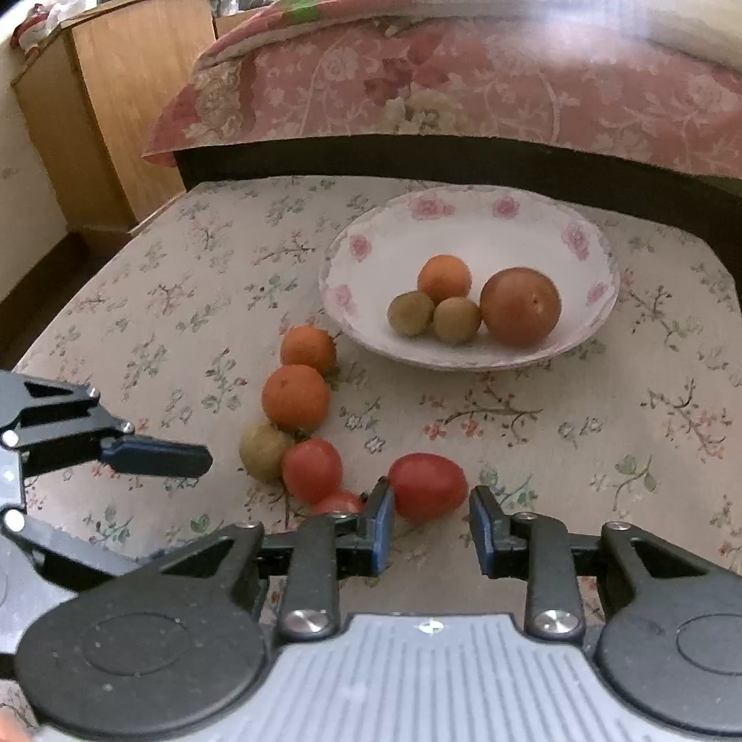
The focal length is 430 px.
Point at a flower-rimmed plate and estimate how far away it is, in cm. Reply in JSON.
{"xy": [494, 228], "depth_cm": 29.6}
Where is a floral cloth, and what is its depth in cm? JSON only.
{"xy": [640, 426], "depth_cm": 20.2}
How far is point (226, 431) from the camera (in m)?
0.224
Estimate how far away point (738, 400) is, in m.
0.204
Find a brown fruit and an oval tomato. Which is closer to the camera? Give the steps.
Brown fruit: pixel (519, 302), depth ≈ 20.6 cm
Oval tomato: pixel (427, 483), depth ≈ 14.6 cm
Compare the depths: 14.6 < 20.6
Closer to the camera: oval tomato
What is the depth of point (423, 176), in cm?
36.4
